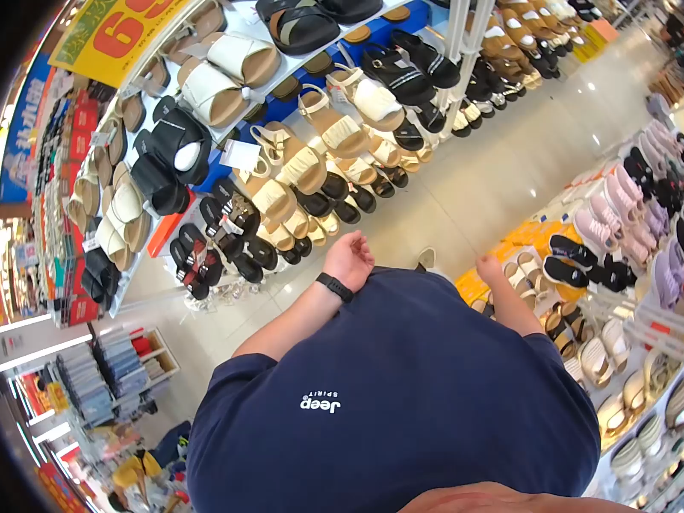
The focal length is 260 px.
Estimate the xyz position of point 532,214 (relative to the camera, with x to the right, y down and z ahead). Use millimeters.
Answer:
(1205, -281, 1344)

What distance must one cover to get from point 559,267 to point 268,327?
46.36 inches

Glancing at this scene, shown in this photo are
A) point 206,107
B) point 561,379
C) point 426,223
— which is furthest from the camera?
point 426,223

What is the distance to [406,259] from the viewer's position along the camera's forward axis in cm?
162.8

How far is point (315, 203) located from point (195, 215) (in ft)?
1.48

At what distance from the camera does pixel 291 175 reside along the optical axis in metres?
0.63

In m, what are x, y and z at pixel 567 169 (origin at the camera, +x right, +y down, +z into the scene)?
(1.545, -0.631, 1.248)

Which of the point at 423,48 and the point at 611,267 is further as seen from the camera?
the point at 611,267

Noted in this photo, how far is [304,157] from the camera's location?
0.62 metres

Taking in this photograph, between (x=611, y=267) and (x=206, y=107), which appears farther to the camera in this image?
(x=611, y=267)

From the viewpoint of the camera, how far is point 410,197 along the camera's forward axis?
1.58m

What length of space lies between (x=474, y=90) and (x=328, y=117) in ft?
2.33

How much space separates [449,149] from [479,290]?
88.7 centimetres

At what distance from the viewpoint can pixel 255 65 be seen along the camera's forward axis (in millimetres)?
328

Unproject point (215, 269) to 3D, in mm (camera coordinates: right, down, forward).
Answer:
(-394, 39, 748)

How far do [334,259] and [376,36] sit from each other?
59.8 cm

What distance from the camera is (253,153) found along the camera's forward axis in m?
0.40

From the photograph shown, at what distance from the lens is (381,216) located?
1652 mm

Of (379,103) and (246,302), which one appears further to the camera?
(246,302)

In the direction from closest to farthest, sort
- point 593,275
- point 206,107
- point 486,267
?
point 206,107
point 486,267
point 593,275

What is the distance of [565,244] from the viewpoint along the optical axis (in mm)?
788

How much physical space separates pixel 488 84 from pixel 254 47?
99.0 cm

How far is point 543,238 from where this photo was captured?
97.6 cm
